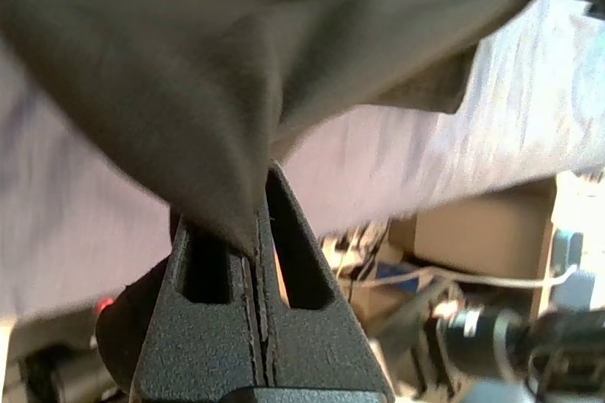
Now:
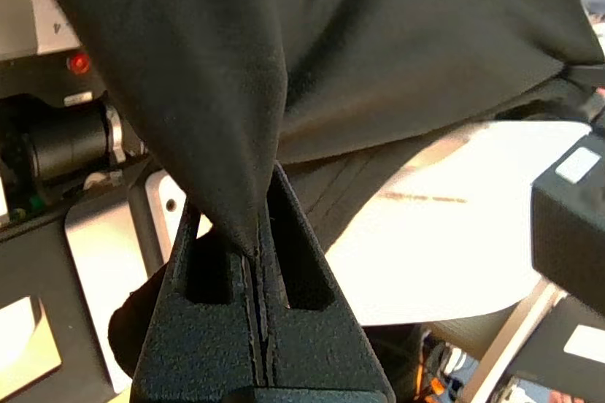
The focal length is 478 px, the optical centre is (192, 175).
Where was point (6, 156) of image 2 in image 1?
[33, 395]
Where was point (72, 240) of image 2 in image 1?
out of view
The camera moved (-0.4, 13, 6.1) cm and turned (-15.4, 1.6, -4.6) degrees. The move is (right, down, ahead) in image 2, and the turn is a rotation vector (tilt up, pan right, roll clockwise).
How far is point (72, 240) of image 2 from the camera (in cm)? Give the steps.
Match in image 1: out of view, so can't triangulate
Depth ≈ 31.5 cm
